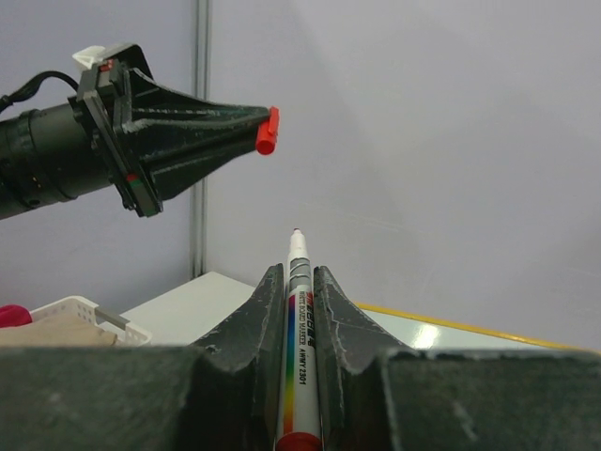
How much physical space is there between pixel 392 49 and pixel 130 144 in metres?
0.627

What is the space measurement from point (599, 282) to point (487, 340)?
0.369 meters

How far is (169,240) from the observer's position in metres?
0.977

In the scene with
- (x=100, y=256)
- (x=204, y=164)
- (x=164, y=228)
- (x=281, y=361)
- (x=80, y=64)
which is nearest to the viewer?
(x=281, y=361)

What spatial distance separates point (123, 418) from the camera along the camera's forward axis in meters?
0.031

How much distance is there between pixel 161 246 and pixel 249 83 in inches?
16.80

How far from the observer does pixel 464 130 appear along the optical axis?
2.284ft

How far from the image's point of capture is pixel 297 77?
82.4cm

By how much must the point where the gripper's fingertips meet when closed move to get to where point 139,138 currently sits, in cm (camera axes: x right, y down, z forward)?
(-8.9, -6.5, 7.5)

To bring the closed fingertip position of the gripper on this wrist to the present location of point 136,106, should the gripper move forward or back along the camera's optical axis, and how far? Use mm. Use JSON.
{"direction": "forward", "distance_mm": 120}

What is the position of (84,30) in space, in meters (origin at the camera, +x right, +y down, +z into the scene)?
(-0.366, -0.331, 0.688)

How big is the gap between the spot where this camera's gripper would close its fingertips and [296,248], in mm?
28

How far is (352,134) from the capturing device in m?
0.794

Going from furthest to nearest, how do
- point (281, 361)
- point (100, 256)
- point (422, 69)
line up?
point (100, 256) → point (422, 69) → point (281, 361)

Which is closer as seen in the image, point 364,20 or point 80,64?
point 80,64

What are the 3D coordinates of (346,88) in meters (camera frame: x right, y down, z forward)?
(0.090, -0.263, 0.781)

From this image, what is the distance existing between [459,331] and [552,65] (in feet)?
1.510

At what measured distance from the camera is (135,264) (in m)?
0.906

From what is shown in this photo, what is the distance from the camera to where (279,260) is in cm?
94.6

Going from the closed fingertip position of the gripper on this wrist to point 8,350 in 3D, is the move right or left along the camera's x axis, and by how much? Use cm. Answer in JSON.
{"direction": "left", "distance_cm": 2.5}

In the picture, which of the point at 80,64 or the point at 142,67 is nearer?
the point at 80,64

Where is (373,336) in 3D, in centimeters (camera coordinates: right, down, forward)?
(1.5, 2.3, 8.2)

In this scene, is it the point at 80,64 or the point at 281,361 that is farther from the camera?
the point at 80,64

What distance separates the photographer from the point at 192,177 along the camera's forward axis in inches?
9.89

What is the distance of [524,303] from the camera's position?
70.7 centimetres

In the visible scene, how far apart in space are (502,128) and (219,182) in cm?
61.9

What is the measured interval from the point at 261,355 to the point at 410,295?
0.777m
